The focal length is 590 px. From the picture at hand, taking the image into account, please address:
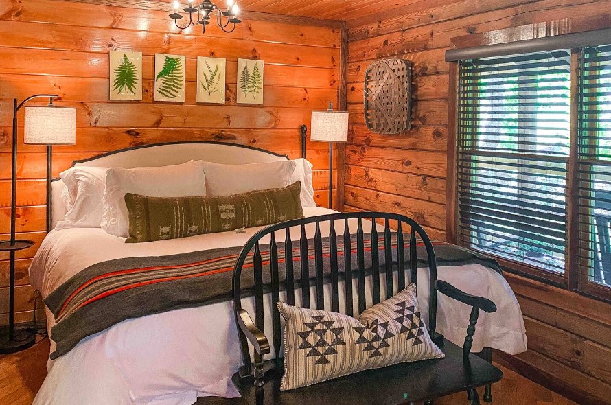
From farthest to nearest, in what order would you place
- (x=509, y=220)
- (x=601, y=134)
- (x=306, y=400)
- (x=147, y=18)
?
1. (x=147, y=18)
2. (x=509, y=220)
3. (x=601, y=134)
4. (x=306, y=400)

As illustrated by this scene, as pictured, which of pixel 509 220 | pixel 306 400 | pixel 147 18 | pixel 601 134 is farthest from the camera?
pixel 147 18

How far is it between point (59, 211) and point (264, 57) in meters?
1.89

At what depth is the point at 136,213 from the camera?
3.24 metres

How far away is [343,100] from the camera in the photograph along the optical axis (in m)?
4.93

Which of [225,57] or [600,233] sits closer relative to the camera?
[600,233]

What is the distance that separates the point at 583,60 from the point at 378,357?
71.4 inches

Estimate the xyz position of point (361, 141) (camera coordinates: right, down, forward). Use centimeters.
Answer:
(45, -49, 476)

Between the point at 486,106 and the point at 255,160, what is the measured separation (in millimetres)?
1760

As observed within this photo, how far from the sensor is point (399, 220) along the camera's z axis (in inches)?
96.0

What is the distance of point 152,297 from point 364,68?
10.0ft

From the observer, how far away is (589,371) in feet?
9.81

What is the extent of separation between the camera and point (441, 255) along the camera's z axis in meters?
2.77

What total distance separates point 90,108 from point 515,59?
8.86ft

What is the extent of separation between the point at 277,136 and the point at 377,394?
294cm

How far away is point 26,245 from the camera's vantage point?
3.49 m

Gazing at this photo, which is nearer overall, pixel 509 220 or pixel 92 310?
pixel 92 310

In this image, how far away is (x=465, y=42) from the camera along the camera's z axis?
3.58m

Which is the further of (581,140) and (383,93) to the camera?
(383,93)

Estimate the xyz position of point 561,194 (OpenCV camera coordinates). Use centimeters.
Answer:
(132, -4, 304)

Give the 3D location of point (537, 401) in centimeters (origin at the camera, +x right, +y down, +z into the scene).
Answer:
(117, 100, 296)

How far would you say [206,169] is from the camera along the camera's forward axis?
12.6ft

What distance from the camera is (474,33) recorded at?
353 cm
